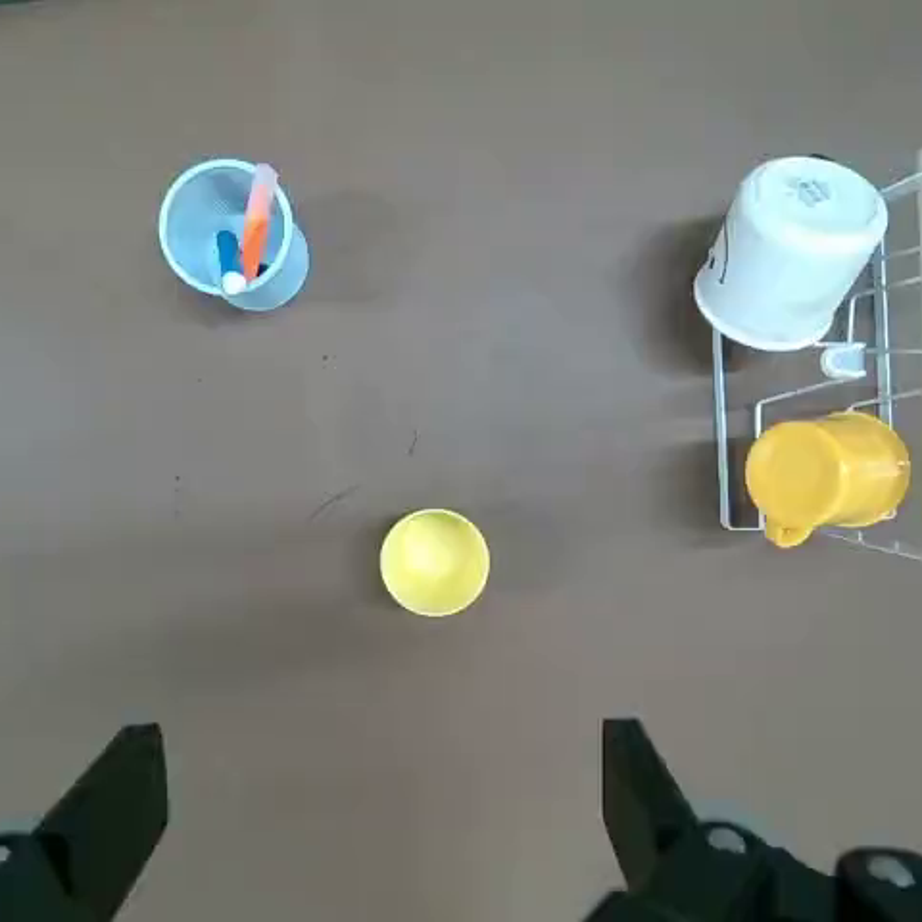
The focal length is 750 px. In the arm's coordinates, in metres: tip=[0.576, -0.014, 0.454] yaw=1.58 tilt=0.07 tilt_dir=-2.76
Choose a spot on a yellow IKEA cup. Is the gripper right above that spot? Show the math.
Yellow IKEA cup: pixel (836, 469)
Spot straight below the gripper: (435, 512)
Error right in the picture ≈ 0.237 m
Error up in the picture ≈ 0.037 m
Picture right, in the arm's axes = (cos(yaw), sin(yaw)) = (cos(1.58), sin(1.58)) = (-0.009, 1.000)
Picture up, in the arm's axes = (-sin(yaw), cos(yaw)) = (-1.000, -0.009)
Move = error right × picture right + error up × picture up = 0.237 × (-0.009, 1.000) + 0.037 × (-1.000, -0.009) = (-0.039, 0.237) m
New position = tip + move = (0.576, -0.014) + (-0.039, 0.237) = (0.537, 0.223) m
Distance to move = √((-0.039)² + 0.237²) = 0.240 m
Lined up (within 0.02 m)? 0.240 ≥ 0.02, so no
